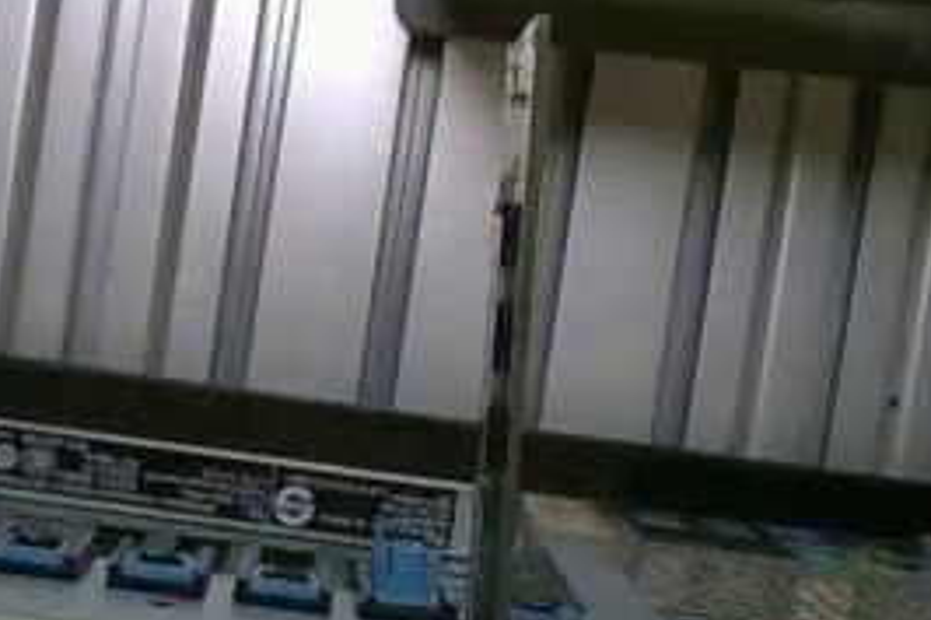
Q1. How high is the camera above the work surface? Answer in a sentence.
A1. The camera is at 0.361 m.

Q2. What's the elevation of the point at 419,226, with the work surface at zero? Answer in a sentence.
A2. It's 0.000 m up.

